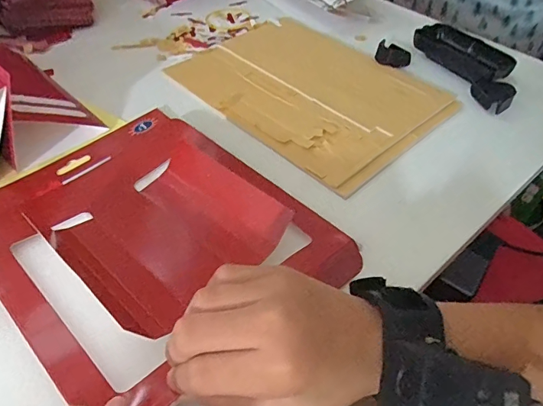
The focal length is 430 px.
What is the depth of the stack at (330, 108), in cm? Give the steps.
Opposite edges: (166, 68), (460, 106)
True size ≈ 31.0 cm
Size in the image = √((460 - 166)² + (106 - 68)²) = 296 px
Depth = focal length × true size / size in the image = 430 × 31.0 / 296 = 45.0 cm
